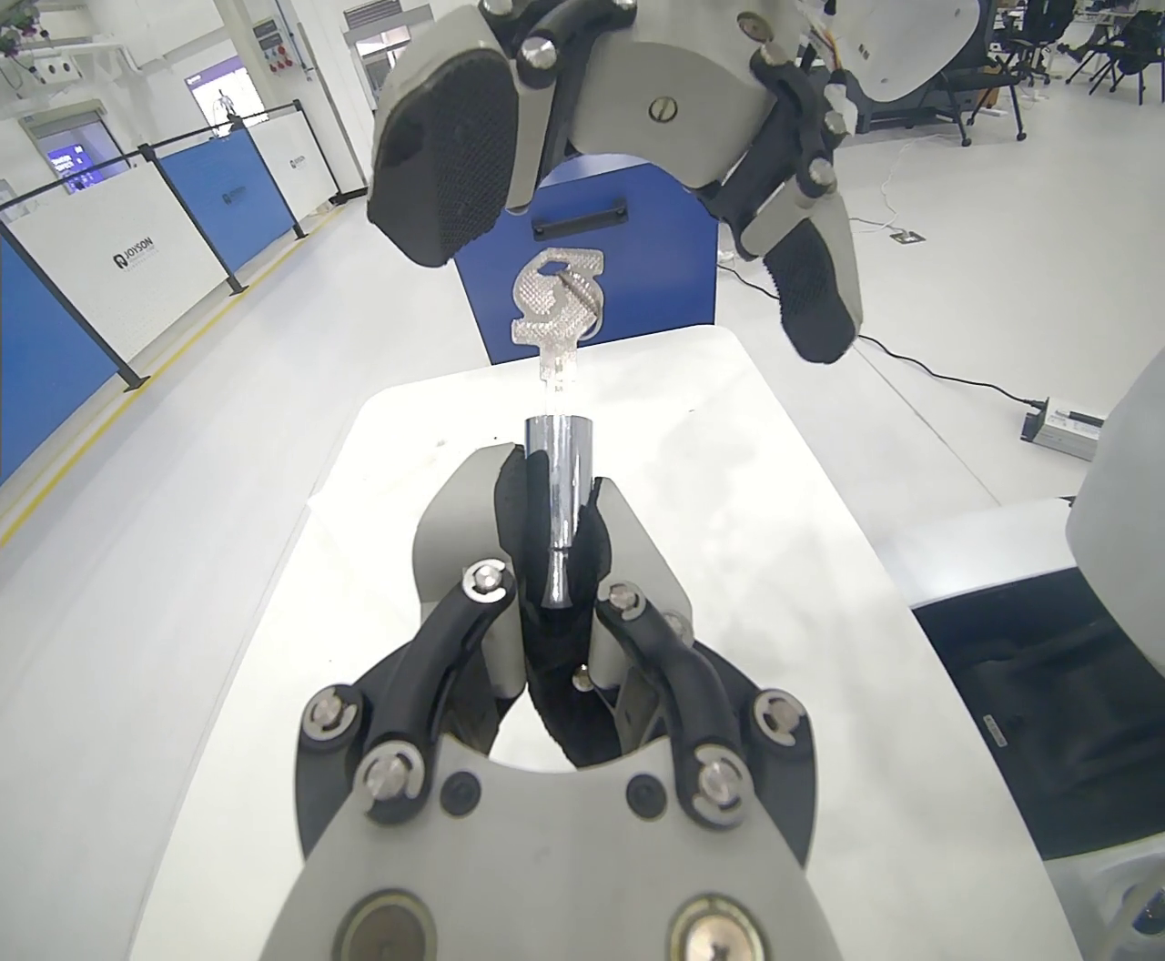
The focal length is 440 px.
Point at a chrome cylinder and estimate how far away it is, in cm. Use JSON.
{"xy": [556, 435], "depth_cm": 11.3}
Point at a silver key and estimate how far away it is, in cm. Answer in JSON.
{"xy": [560, 305], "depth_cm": 13.4}
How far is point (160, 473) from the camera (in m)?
1.912
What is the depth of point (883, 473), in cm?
116.8
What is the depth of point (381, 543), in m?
0.447
